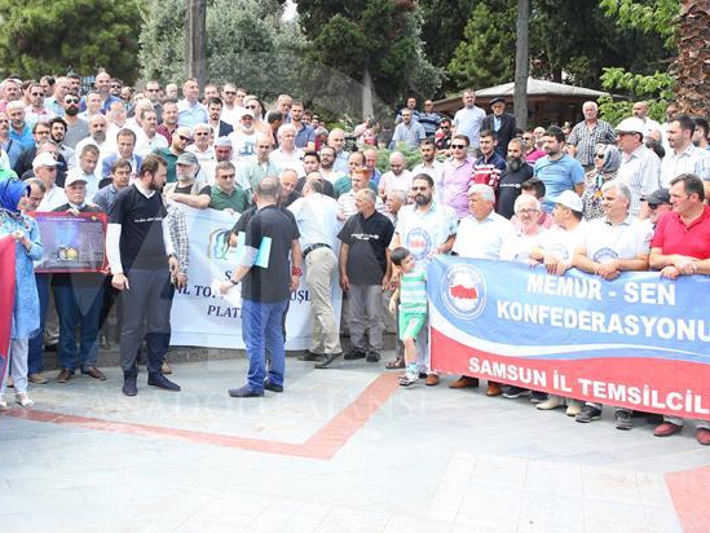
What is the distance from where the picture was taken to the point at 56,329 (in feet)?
29.6

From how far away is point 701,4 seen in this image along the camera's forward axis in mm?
12194

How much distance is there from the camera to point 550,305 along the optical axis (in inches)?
323

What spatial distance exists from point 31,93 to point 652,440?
8.91 meters

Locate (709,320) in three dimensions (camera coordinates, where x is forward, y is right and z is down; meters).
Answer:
(7.34, 2.77, 0.42)

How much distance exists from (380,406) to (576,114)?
2464 cm

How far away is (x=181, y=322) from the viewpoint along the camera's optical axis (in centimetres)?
974

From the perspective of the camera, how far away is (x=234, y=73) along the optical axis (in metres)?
29.5

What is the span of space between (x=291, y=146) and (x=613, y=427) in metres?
5.42

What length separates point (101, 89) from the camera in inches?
482

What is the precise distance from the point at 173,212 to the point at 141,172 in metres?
0.81

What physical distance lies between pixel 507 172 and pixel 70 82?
20.3 ft

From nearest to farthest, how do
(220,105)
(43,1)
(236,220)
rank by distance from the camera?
(236,220)
(220,105)
(43,1)

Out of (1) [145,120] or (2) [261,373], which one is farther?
(1) [145,120]

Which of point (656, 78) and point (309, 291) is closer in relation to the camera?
point (309, 291)

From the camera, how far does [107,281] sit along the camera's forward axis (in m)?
8.84

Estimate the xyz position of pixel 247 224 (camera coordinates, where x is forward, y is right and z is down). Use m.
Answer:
(8.39, -1.03, -0.40)

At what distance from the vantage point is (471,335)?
28.7ft

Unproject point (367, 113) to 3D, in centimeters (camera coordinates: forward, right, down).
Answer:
(3044, 42, -526)

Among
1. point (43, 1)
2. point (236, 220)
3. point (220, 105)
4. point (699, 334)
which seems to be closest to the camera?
point (699, 334)

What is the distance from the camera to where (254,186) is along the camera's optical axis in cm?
1035

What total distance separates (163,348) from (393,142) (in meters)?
9.09

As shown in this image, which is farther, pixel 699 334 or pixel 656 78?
pixel 656 78
